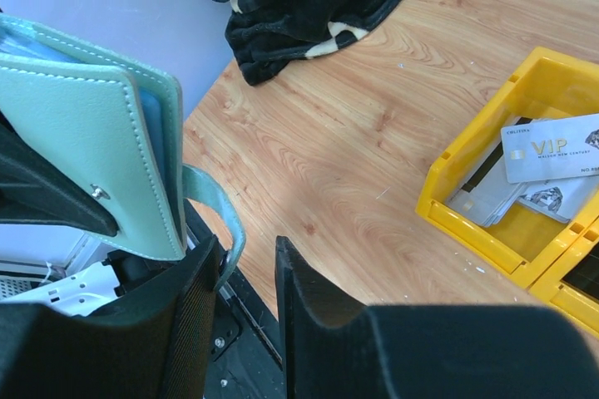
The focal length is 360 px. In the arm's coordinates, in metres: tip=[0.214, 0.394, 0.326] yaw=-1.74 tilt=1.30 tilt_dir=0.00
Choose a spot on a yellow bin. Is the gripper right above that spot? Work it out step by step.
Yellow bin: at (560, 86)
Spot straight below the gripper: (403, 305)
Offset right in the picture ≈ 0.174 m
Offset up in the picture ≈ 0.179 m
Picture right, in the arm's axes = (cos(yaw), sin(yaw)) = (cos(-1.74), sin(-1.74)) = (-0.168, -0.986)
Picture up, in the arm's axes = (-sin(yaw), cos(yaw)) = (0.986, -0.168)
Move = offset right * picture right + offset up * picture up = 0.174 * (-0.168, -0.986) + 0.179 * (0.986, -0.168) = (0.147, -0.202) m
Target = tip + move = (0.214, 0.394) + (0.147, -0.202) = (0.361, 0.192) m
Distance to move = sqrt(0.147^2 + (-0.202)^2) = 0.250 m
Lined up (within 0.02 m)? 0.250 >= 0.02, so no
